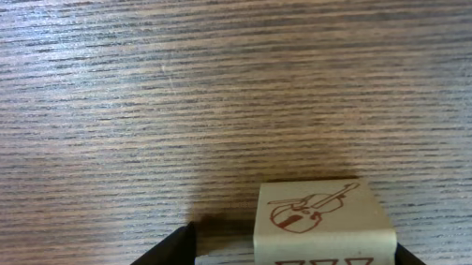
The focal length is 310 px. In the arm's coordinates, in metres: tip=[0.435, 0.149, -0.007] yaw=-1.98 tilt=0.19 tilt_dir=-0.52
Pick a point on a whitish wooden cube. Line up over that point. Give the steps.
Whitish wooden cube: pixel (324, 230)
Spot straight below the gripper: (280, 242)
Error right in the image ~ 0.010 m
Error up in the image ~ 0.017 m
Image right, in the arm's axes = (cos(yaw), sin(yaw)) = (cos(-1.98), sin(-1.98)) = (-0.398, -0.917)
Image up, in the arm's axes = (-sin(yaw), cos(yaw)) = (0.917, -0.398)
Move = error right * image right + error up * image up = 0.010 * (-0.398, -0.917) + 0.017 * (0.917, -0.398) = (0.012, -0.016) m
New position = tip + move = (0.435, 0.149) + (0.012, -0.016) = (0.447, 0.133) m
Distance to move = sqrt(0.012**2 + (-0.016)**2) = 0.02000 m
Lined up before the move (within 0.02 m)? 0.02000 >= 0.02, so no
